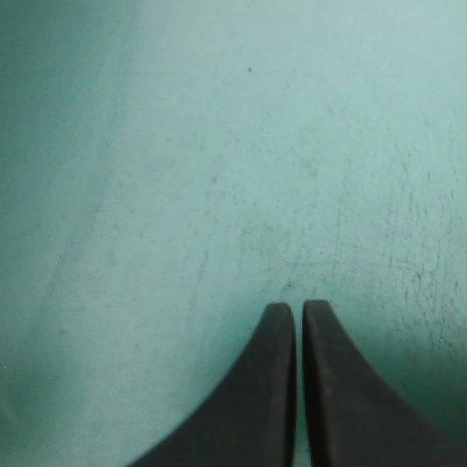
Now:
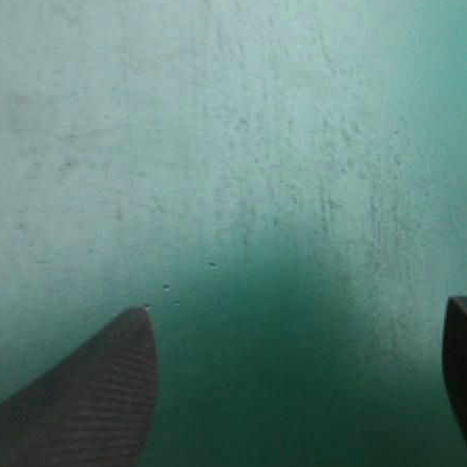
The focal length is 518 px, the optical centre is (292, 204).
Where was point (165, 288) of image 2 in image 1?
hidden
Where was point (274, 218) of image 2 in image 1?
[431, 370]
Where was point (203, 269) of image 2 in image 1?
hidden
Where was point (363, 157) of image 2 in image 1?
out of view
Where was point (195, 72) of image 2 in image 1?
[388, 227]
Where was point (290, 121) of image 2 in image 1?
[456, 282]
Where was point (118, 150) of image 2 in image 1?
[323, 281]
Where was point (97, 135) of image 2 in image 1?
[311, 266]
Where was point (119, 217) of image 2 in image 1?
hidden
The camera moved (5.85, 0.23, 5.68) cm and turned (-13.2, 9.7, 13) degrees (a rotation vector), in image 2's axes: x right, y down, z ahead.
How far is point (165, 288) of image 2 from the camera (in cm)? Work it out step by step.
Same point in image 1: hidden, so can't triangulate
Estimated depth ~ 27.8 cm
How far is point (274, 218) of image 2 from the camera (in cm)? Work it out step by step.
Same point in image 1: (431, 370)
Lens distortion: small
With the camera's turn undone = (431, 370) rotated by (13.2, -9.7, -13) degrees = (355, 220)
Disparity in x = 355 - 274 = 81 px
Pixels from centre = 355 - 292 = 63 px
Depth = (focal length * move right - pixels from centre * move ahead) / disparity = (518 * 5.85 - 63 * 5.68) / 81 = (3030.3 - 357.84) / 81 = 2672.46 / 81 = 33.0 cm
